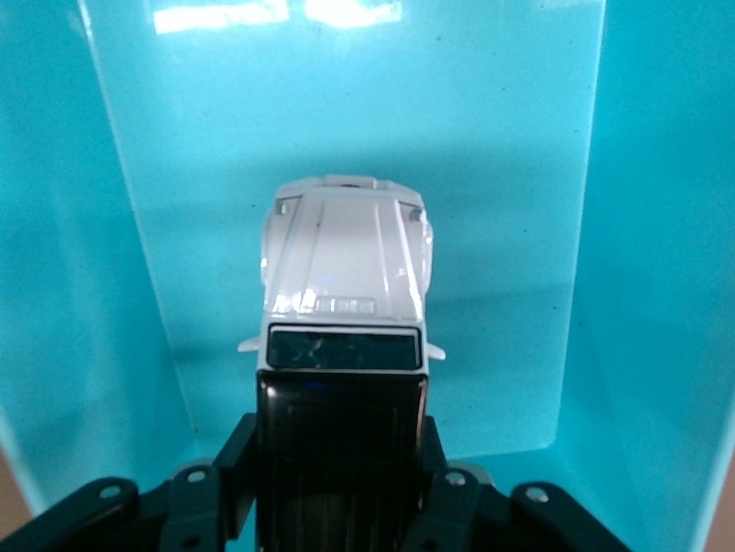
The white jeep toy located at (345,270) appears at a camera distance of 5.0 inches.
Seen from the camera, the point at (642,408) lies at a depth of 7.5 inches.
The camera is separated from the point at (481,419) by 10.5 inches.
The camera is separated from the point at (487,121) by 8.0 inches.
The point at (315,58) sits 7.4 inches from the camera.
